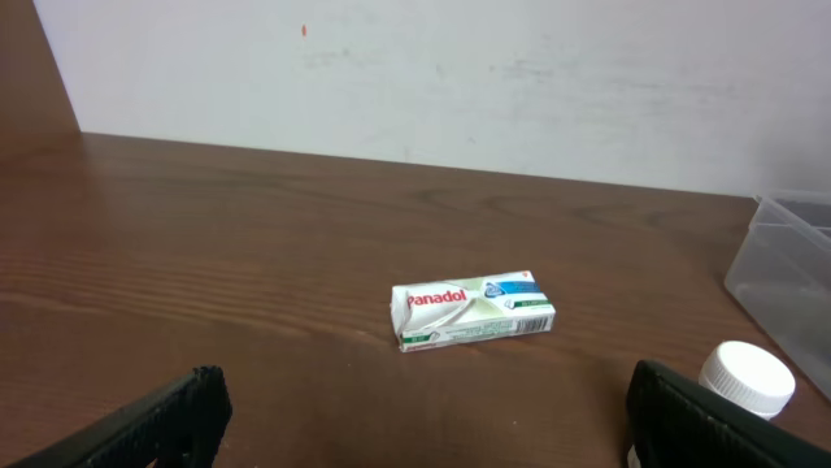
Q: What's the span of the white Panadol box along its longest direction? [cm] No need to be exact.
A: 12
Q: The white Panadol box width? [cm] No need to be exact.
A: 5
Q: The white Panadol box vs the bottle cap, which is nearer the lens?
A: bottle cap
